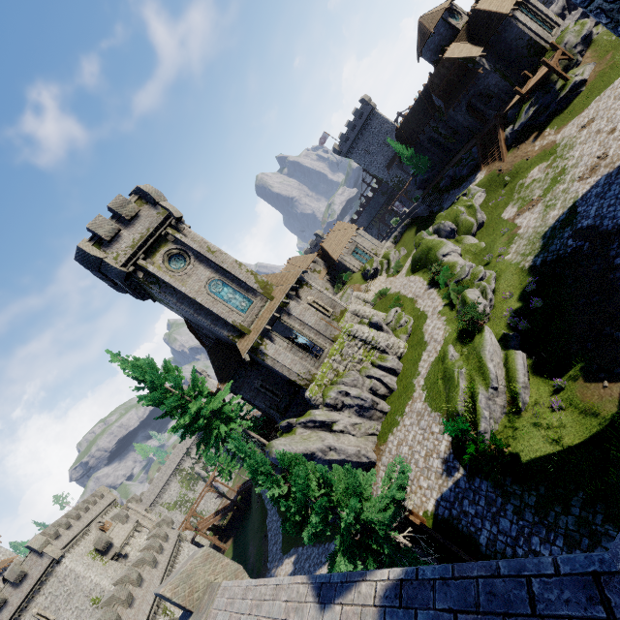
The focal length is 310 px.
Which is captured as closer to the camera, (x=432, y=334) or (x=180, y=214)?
(x=432, y=334)

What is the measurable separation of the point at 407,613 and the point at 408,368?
21926mm

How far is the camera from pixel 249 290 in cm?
2538

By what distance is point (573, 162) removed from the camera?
23.9 m

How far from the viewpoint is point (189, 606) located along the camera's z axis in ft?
24.9

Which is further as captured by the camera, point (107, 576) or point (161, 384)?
point (107, 576)

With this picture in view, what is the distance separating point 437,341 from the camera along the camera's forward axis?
2220 cm

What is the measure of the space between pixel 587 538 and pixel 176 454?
8155cm

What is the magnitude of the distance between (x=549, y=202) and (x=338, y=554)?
27153 mm

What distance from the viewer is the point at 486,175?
3503 cm

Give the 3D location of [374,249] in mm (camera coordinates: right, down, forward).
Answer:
(10345, -9723, 49781)

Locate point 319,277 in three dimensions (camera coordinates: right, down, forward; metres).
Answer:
(1.48, -5.21, 49.81)

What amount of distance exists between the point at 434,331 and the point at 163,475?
251ft

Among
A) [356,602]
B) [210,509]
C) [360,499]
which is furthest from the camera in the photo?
[210,509]

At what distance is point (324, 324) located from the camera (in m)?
25.9

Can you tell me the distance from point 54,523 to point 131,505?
1053 cm

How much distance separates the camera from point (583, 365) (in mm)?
14086

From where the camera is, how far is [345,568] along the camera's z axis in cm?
1233

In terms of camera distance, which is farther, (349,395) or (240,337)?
(240,337)

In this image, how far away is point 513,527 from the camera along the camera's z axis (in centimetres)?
1203

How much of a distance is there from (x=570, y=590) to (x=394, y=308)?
2783cm

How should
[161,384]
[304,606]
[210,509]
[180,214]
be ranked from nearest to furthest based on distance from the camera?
[304,606] < [161,384] < [180,214] < [210,509]

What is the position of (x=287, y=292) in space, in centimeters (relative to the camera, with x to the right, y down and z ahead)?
(-187, -147, 2550)
